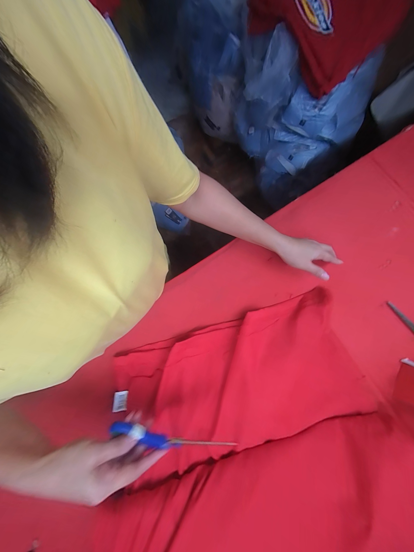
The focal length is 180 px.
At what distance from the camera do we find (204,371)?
0.353 m

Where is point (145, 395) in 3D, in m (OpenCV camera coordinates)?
(-0.120, 0.235, 0.352)

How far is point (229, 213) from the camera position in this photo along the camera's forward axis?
33.1 cm

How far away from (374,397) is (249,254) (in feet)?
1.267

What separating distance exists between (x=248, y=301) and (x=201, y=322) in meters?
0.116

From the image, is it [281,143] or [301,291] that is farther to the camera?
[281,143]

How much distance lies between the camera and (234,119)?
3.885 ft

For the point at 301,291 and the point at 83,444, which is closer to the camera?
the point at 83,444

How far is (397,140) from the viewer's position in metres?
0.477

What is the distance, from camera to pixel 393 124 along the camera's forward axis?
2.947 ft

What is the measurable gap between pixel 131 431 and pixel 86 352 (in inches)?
5.09

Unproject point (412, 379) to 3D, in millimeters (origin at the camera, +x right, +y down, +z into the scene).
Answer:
(404, 203, 352)

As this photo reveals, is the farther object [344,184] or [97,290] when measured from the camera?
[344,184]

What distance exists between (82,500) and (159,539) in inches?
6.06

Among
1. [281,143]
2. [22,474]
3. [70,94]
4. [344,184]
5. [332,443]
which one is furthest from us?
[281,143]

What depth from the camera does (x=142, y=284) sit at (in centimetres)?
26.1

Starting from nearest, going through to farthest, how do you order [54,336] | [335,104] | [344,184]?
1. [54,336]
2. [344,184]
3. [335,104]

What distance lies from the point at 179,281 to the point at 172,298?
0.138 feet

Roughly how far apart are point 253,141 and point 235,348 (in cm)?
133.4

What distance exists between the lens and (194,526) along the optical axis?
272 mm

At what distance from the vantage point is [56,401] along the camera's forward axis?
312 mm

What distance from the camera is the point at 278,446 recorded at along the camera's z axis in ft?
1.081

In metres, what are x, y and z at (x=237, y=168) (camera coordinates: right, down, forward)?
(0.233, -0.832, 1.381)
